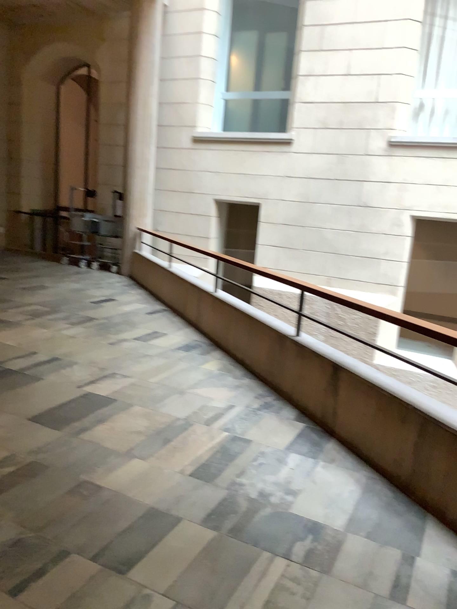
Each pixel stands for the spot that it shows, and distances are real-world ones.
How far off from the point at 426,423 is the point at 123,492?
160 centimetres

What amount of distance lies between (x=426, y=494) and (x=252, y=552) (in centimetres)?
103

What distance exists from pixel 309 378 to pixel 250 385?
67 cm

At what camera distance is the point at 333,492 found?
9.02 ft

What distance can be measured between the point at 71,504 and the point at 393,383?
1864 mm

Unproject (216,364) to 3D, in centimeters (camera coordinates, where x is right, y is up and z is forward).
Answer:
(-12, -58, 477)

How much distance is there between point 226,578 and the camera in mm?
2053

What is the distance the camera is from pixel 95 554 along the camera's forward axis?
2135 mm

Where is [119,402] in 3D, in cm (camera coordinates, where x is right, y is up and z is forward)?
(-81, -72, 370)

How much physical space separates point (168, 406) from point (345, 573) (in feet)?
6.07

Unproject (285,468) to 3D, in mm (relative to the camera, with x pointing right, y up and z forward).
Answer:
(327, -968, 2959)

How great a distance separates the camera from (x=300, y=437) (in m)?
3.38

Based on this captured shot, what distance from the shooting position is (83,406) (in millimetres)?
3561

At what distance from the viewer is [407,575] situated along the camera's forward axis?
85.0 inches

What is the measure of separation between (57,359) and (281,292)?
2084 millimetres

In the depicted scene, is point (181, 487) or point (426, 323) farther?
point (426, 323)

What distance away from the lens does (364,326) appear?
3312mm

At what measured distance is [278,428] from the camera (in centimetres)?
350

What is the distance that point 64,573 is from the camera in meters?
2.02
